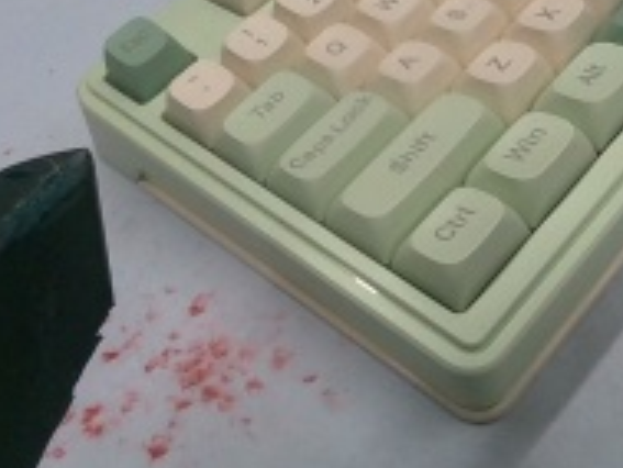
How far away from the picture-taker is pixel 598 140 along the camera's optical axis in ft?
0.476

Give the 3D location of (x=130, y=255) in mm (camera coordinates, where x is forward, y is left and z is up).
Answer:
(198, 49, -6)

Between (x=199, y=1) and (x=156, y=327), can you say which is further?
(x=199, y=1)

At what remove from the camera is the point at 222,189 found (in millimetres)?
167

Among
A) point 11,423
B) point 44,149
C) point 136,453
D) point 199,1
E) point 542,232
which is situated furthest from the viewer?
point 44,149

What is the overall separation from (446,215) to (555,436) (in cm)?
4.7

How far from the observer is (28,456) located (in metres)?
0.080

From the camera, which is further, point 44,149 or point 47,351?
point 44,149

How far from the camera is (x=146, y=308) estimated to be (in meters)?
0.185

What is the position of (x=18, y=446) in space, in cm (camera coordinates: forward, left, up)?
(7.8, 3.1, -2.3)

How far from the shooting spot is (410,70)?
16.2cm

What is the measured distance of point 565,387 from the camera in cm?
14.0

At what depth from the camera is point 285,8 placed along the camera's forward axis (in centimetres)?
18.4

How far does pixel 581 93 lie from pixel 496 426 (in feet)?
0.229

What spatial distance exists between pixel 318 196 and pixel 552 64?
0.060 metres

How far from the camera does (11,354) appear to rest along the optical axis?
0.078 metres

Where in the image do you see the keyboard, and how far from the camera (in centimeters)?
(436, 90), 16.2 centimeters

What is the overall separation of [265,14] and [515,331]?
106mm
